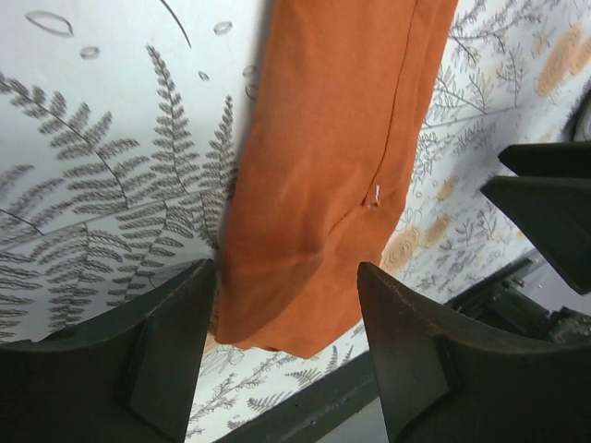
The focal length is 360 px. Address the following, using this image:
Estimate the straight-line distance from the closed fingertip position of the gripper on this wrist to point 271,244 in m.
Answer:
0.012

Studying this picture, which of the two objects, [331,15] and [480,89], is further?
[480,89]

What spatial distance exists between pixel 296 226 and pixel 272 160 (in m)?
0.032

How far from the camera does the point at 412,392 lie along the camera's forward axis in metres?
0.084

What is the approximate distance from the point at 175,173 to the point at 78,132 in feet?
0.104

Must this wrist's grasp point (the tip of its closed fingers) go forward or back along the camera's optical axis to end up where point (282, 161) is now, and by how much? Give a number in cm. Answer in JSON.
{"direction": "back", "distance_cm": 2.2}

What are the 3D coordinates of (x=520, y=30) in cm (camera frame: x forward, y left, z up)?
(19.9, -12.9, 10.8)

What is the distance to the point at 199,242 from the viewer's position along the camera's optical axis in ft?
0.465

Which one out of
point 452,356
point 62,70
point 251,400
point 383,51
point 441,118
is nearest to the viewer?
point 452,356

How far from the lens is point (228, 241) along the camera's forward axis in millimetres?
146

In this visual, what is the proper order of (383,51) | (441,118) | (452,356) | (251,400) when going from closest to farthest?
(452,356)
(383,51)
(441,118)
(251,400)

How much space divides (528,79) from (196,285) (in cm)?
24.9

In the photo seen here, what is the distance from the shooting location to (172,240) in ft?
0.439

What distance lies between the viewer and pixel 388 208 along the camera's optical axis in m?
0.184

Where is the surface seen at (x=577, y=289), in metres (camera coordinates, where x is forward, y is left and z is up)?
(0.205, -0.166, -0.037)

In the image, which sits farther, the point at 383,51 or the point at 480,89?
the point at 480,89

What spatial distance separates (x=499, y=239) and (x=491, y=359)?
1.251 feet

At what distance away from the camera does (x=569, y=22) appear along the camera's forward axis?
0.228 meters

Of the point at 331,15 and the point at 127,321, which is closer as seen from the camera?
the point at 127,321

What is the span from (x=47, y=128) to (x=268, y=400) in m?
0.221

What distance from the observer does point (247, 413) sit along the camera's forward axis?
24.3cm

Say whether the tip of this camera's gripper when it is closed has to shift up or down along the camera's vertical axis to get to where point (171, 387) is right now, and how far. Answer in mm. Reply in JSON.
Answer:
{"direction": "down", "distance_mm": 26}

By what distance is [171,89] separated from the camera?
0.106 meters

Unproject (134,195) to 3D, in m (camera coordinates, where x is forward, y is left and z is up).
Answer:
(0.116, 0.049, 0.010)

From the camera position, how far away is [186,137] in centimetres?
11.7

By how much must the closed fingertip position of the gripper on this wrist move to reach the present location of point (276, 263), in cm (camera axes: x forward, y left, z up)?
(0.3, 0.4, 0.2)

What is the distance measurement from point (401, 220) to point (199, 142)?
15.1 cm
